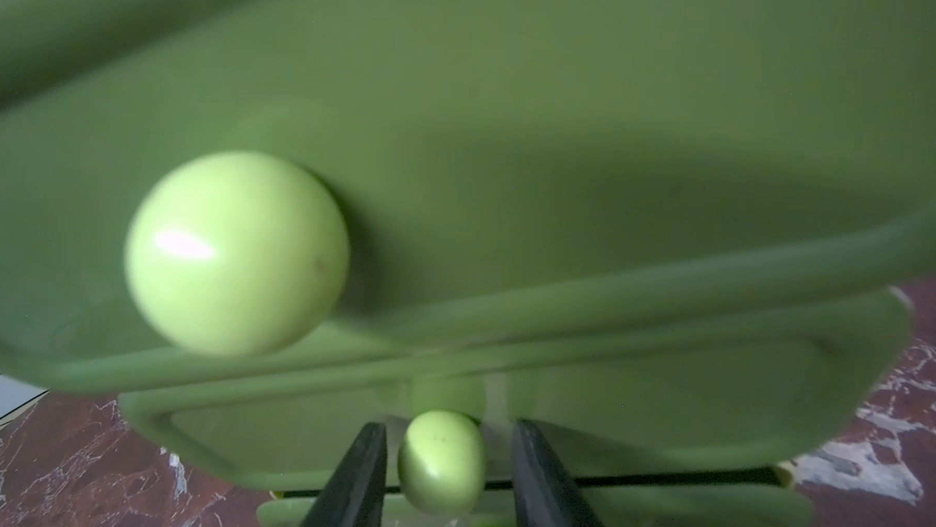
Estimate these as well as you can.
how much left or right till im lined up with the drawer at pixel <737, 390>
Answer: Right: 61mm.
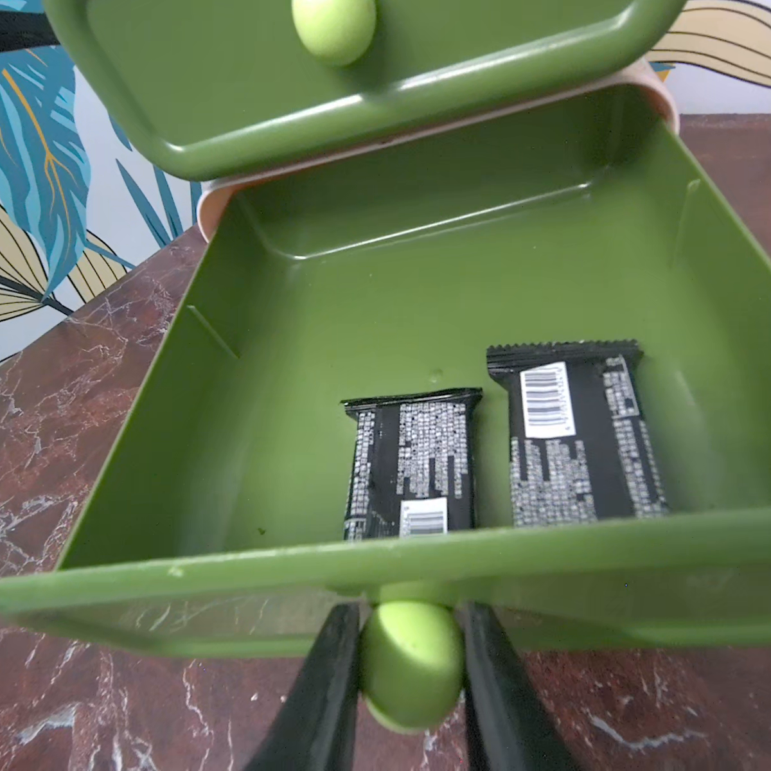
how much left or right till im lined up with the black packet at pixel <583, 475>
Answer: Right: 50mm.
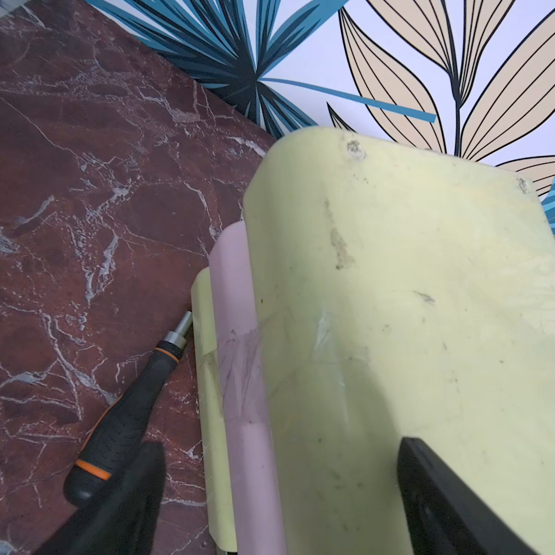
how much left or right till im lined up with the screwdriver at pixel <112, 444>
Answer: Left: 122mm.
